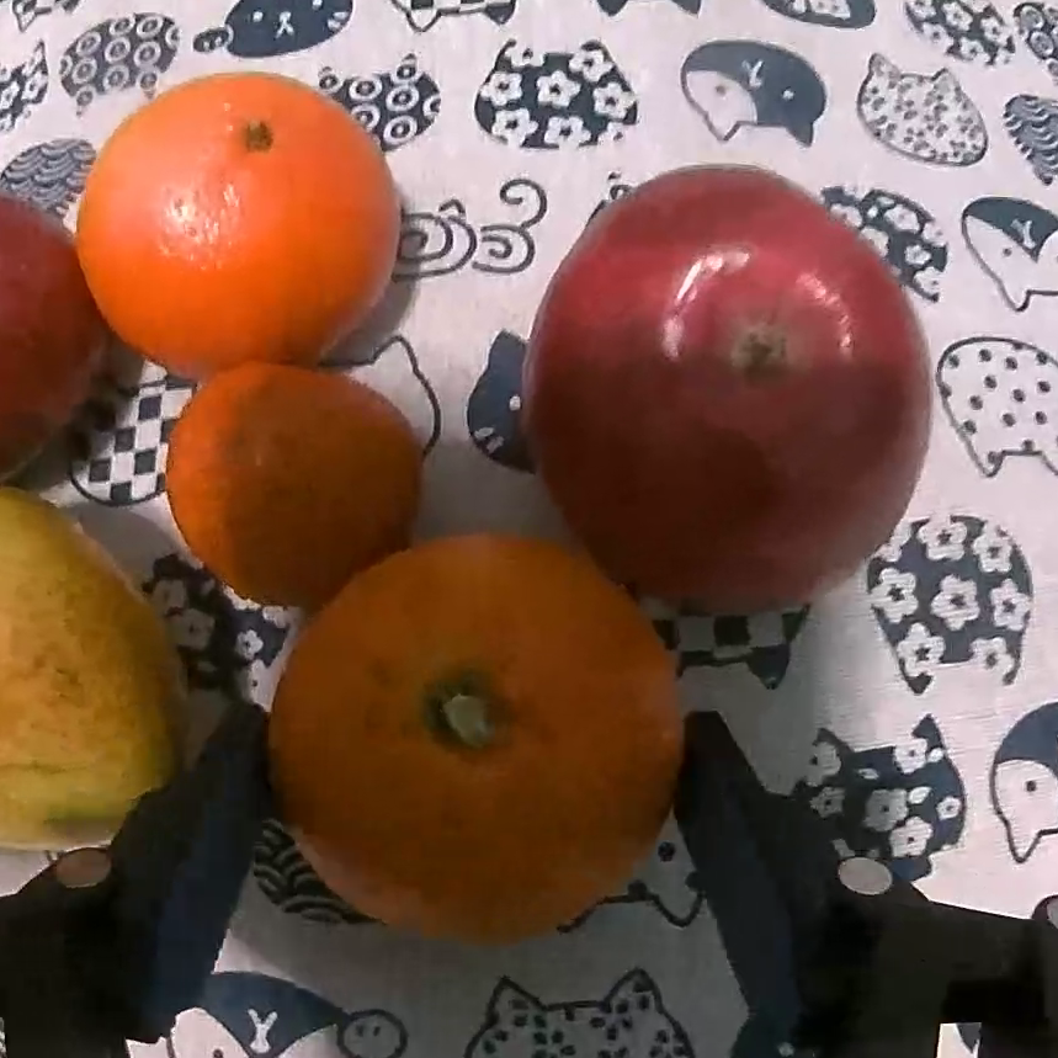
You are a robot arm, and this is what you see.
Which of the two gets the larger horizontal pixel coordinate, the small tangerine near x=292, y=483 or the dark orange near x=477, y=735? the dark orange
Which direction, left or right from the camera's perspective, does the dark orange near x=477, y=735 travel if someone pushes it directly toward the small tangerine near x=292, y=483? left
